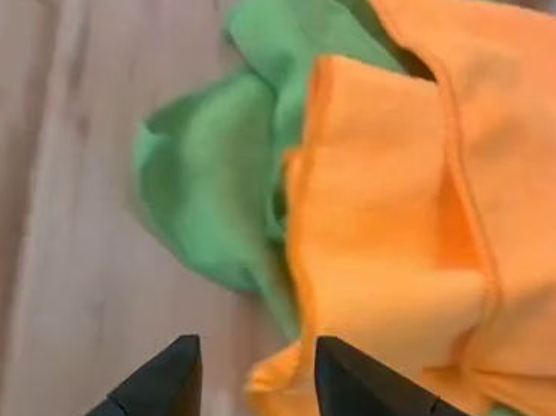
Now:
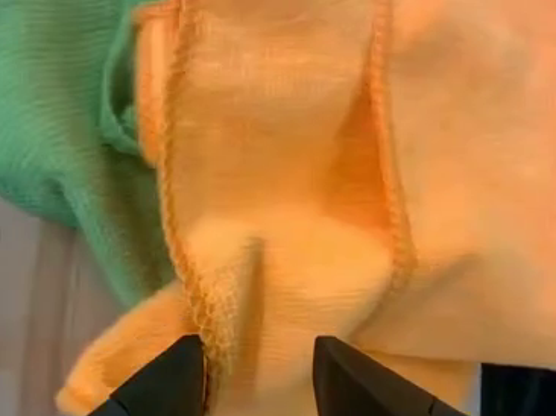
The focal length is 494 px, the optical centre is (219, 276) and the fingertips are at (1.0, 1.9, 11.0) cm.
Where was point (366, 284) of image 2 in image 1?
[459, 310]
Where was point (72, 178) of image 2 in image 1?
[255, 265]
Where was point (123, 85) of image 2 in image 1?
[281, 202]
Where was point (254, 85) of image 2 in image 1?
[360, 183]
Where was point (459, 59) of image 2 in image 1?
[527, 140]
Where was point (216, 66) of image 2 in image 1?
[329, 175]
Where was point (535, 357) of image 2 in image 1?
out of view
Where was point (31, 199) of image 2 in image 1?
[235, 282]
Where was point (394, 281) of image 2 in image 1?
[486, 306]
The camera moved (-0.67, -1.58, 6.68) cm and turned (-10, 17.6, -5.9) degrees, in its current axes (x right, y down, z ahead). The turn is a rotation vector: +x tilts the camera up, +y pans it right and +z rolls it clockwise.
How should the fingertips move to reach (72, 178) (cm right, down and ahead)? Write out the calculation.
Match in image 1: (255, 265)
Lens distortion: small
Without the rotation = (255, 265) rotated by (10, -17.6, 5.9) degrees = (106, 171)
Parallax in x = 106 - 72 = 34 px
Pixels from centre = 106 - 219 = -113 px
Depth = (focal length * move right - pixels from centre * move ahead) / parallax = (494 * (-0.67) - (-113) * 6.68) / 34 = (-330.98 - (-754.84)) / 34 = 423.86 / 34 = 12.5 cm
Right of the camera = (x - centre x) * depth / focal length = (72 - 219) * 12.5 / 494 = -3.7 cm
Down from the camera = (y - centre y) * depth / focal length = (178 - 276) * 12.5 / 494 = -2.5 cm
Offset = (right, down, depth) - fingertips = (-3.7, -2.5, 12.5) - (1.0, 1.9, 11.0) = (-4.7, -4.4, 1.5) cm
Would the fingertips close on that exact spot? no
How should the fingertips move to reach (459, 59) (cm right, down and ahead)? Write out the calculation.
Match in image 1: (527, 140)
Lens distortion: small
Without the rotation = (527, 140) rotated by (10, -17.6, 5.9) degrees = (371, 90)
Parallax in x = 371 - 459 = -88 px
Pixels from centre = 371 - 219 = 152 px
Depth = (focal length * move right - pixels from centre * move ahead) / parallax = (494 * (-0.67) - 152 * 6.68) / (-88) = (-330.98 - 1015.36) / (-88) = -1346.34 / (-88) = 15.3 cm
Right of the camera = (x - centre x) * depth / focal length = (459 - 219) * 15.3 / 494 = 7.4 cm
Down from the camera = (y - centre y) * depth / focal length = (59 - 276) * 15.3 / 494 = -6.7 cm
Offset = (right, down, depth) - fingertips = (7.4, -6.7, 15.3) - (1.0, 1.9, 11.0) = (6.4, -8.6, 4.3) cm
Would the fingertips close on that exact spot? no
